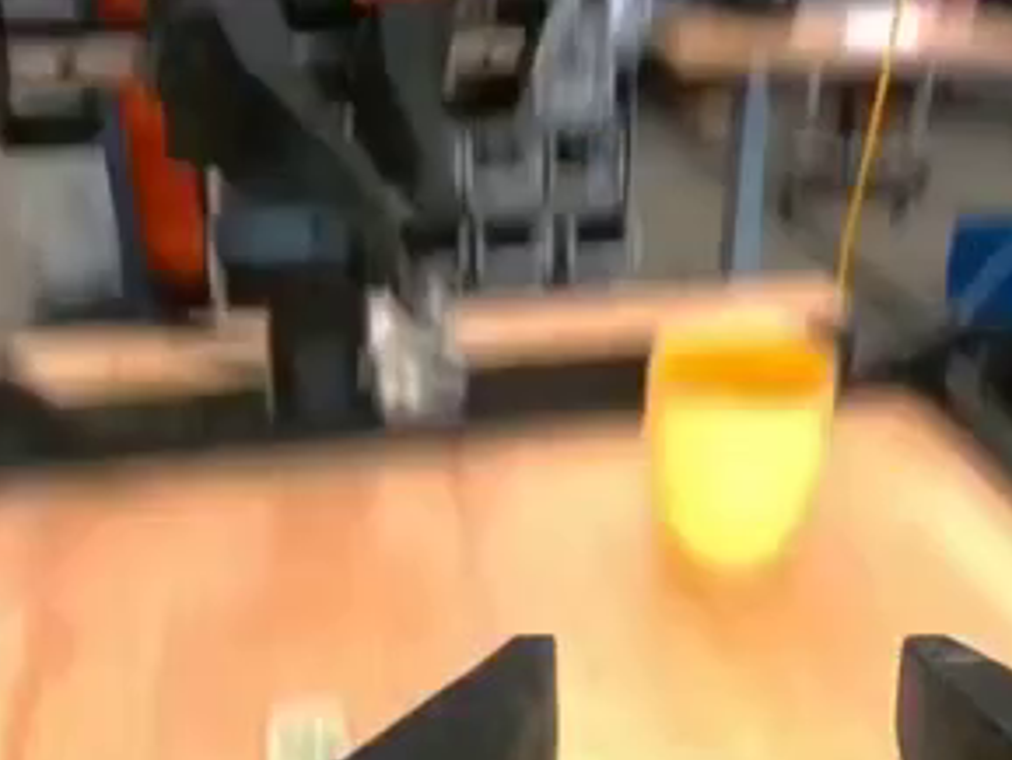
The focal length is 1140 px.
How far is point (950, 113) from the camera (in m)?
4.575
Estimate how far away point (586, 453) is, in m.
0.648
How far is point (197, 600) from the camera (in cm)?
52.3
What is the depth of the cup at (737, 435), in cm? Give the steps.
Physical size ~ 12.0 cm
Edges: (728, 570), (746, 318)
Size in pixels = sqrt((746 - 728)**2 + (570 - 318)**2) = 253 px
Distance = focal length * physical size / size in pixels = 1140 * 12.0 / 253 = 54.1 cm
